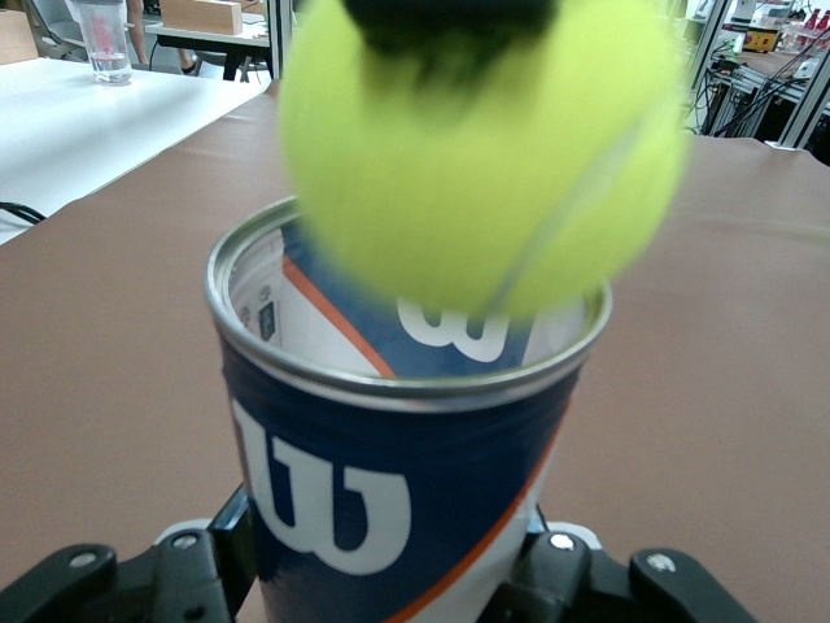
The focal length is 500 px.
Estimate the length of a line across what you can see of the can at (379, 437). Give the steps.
Real size ≈ 6.2 cm
Edges: (229, 395), (541, 484)
Size in the image = √((541 − 229)² + (484 − 395)²) = 324 px
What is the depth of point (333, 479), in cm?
8.6
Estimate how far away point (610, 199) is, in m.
0.08
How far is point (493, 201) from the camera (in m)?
0.08
